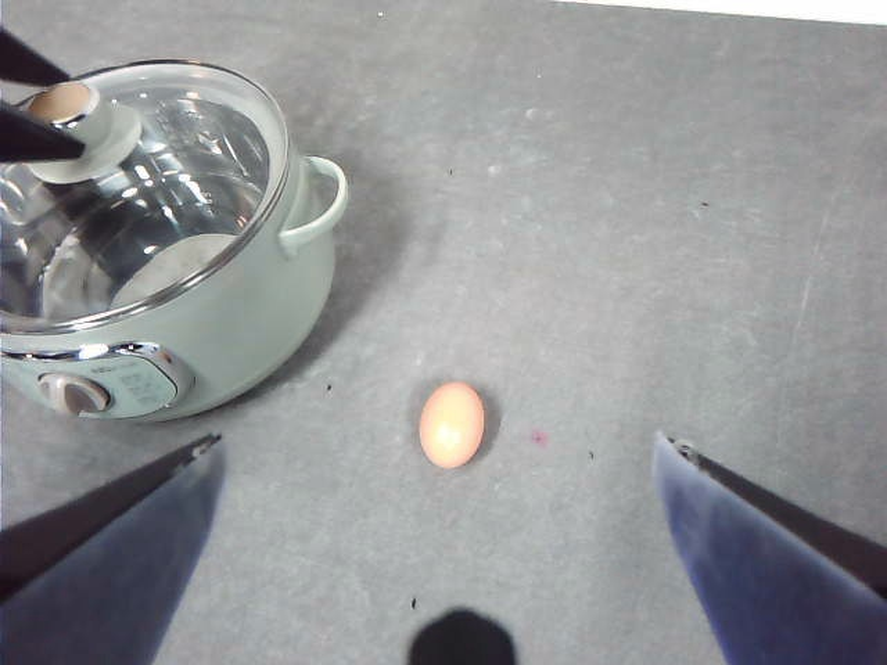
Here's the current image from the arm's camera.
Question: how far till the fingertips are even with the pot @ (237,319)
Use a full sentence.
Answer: Along the gripper's pointing direction, the pot @ (237,319) lies ahead of the fingertips by 25.1 centimeters.

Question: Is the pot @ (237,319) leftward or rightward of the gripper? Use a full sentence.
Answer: In the photo, the pot @ (237,319) is found to the left of the gripper.

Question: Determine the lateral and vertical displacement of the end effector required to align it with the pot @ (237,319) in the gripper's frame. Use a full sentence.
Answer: It's 13.5 centimeters to the left and 6.2 centimeters down in the gripper's frame.

